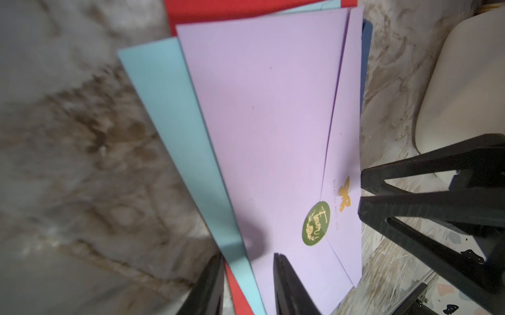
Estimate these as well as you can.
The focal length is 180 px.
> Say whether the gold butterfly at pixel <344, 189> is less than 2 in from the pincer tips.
No.
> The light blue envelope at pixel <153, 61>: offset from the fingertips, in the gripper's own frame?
Left by 1.3 in; up by 3.5 in; forward by 0.3 in.
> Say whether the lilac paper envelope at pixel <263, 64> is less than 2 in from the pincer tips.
No.
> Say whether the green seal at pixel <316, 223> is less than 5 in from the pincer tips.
Yes.
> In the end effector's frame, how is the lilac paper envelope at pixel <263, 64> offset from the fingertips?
Right by 0.3 in; up by 3.5 in; forward by 1.0 in.
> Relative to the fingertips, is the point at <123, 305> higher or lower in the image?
Lower.
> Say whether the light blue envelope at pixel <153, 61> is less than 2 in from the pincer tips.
No.
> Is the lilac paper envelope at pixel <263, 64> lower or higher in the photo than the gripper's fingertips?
Higher.
